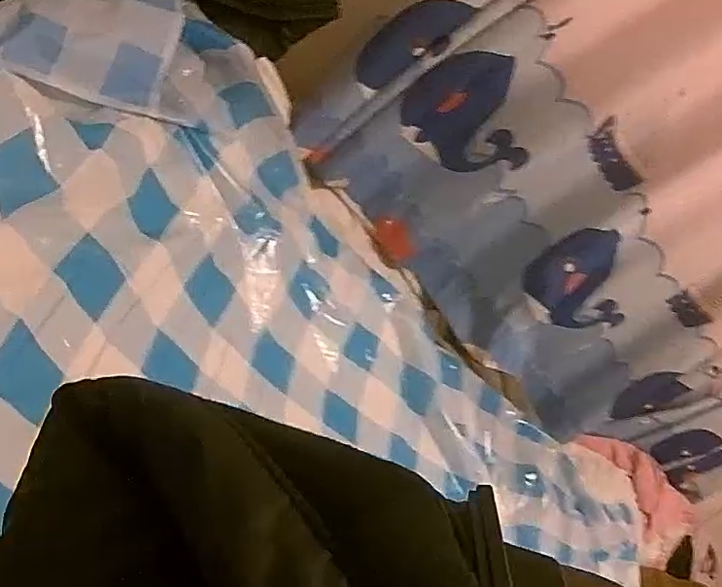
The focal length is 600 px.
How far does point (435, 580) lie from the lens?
7.9cm

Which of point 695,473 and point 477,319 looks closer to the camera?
point 477,319

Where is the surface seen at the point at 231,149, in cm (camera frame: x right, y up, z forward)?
(-14.8, 16.4, 65.8)

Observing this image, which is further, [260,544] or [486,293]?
[486,293]

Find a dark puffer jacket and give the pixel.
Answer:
(200, 576)

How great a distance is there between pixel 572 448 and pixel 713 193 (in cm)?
71.4

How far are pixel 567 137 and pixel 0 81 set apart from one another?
2.903ft

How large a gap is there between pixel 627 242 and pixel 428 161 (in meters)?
0.427

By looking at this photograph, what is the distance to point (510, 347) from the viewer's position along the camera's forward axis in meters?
1.137

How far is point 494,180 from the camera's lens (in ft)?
3.388

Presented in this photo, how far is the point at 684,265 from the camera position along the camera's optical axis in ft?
3.714

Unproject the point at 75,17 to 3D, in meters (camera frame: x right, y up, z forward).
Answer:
(-0.272, 0.261, 0.475)

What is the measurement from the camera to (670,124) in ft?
3.220

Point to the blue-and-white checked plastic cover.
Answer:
[64, 265]

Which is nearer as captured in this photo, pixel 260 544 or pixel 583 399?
pixel 260 544

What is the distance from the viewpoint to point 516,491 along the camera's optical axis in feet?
3.007

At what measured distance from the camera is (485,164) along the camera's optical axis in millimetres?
1028

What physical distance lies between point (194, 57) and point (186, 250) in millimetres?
206

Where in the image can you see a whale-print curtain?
(628, 158)

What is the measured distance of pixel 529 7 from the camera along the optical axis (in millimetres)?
860
